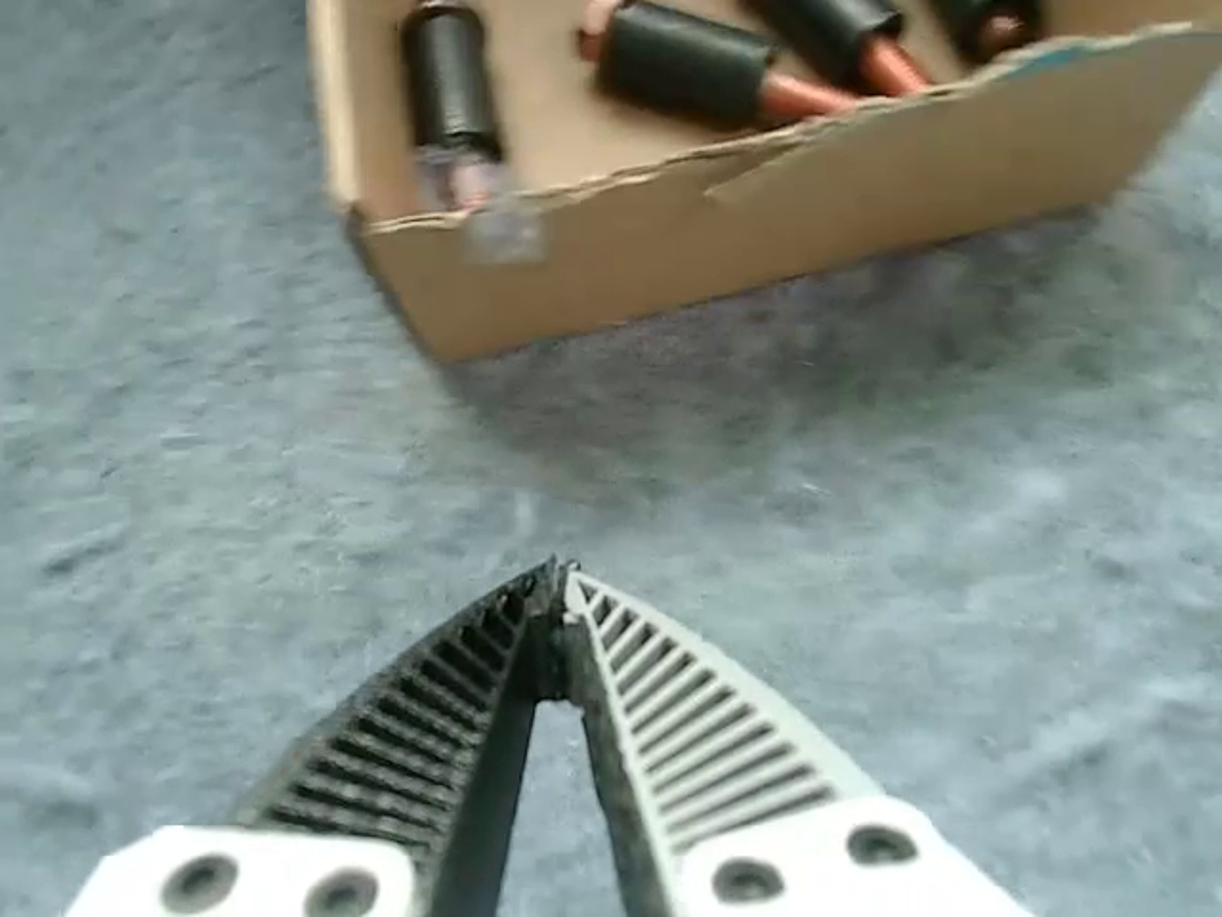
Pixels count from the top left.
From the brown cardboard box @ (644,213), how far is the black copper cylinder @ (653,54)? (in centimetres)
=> about 6.5 centimeters
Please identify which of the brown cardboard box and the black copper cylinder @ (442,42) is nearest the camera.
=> the brown cardboard box
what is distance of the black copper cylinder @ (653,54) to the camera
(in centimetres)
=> about 18.8 centimeters
